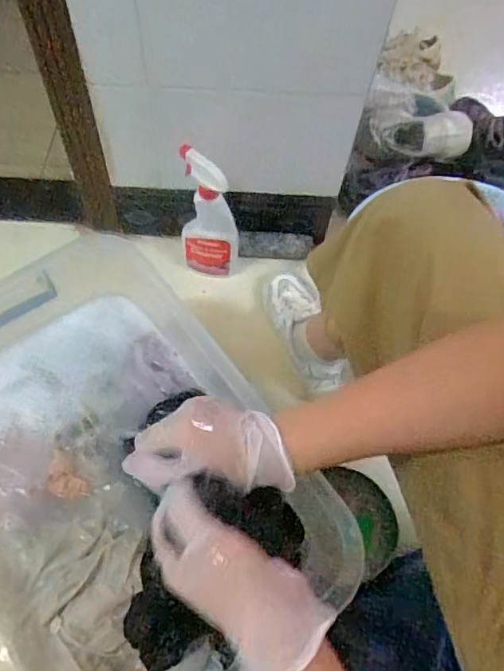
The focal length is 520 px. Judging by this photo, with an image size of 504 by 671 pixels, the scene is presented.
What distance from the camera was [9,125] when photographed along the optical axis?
3.201 ft

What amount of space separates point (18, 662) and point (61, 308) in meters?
0.385

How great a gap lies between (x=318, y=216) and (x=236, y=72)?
1.073 feet

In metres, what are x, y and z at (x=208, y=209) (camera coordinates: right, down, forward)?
(-0.070, -0.199, 0.798)

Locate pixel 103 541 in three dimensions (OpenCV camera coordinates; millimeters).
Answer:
(-160, 218, 547)

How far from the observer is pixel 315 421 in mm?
399

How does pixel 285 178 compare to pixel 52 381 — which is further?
pixel 285 178

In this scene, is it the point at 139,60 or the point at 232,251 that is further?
the point at 232,251

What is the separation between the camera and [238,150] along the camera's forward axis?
81.8 cm

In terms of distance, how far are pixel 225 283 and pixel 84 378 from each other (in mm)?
421

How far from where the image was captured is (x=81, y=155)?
0.815 metres

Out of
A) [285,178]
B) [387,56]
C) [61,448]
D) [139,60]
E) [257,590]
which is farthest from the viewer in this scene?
[387,56]

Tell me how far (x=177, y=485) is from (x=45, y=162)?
924 millimetres

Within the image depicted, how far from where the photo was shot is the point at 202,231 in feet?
2.772

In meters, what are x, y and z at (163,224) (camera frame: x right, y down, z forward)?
(-0.169, -0.212, 0.960)

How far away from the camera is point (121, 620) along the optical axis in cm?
50.5

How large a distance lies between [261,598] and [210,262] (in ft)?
2.232

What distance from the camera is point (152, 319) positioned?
2.160 feet

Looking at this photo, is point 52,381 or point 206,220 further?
point 206,220

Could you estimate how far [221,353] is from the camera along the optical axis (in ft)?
1.809

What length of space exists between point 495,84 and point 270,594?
5.406 ft

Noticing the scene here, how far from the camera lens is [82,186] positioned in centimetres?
87.3

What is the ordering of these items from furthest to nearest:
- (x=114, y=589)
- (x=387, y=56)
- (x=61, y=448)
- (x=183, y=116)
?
(x=387, y=56) → (x=183, y=116) → (x=61, y=448) → (x=114, y=589)
